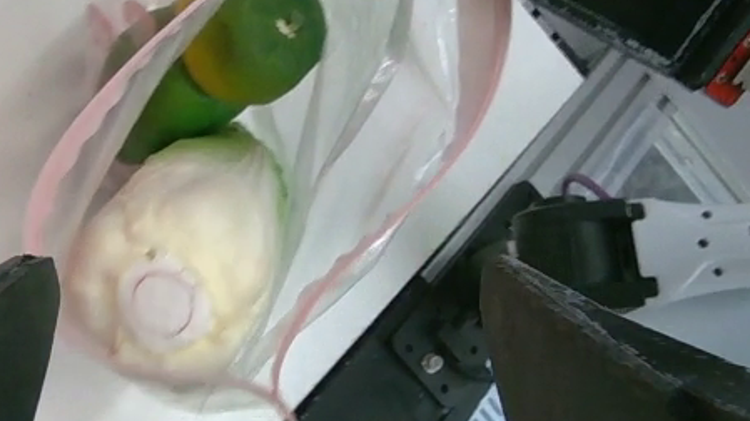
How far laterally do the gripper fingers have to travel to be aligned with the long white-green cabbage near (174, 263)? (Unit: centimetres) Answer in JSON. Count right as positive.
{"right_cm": -3.8}

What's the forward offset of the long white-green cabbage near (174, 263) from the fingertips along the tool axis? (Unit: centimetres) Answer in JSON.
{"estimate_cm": 8.8}

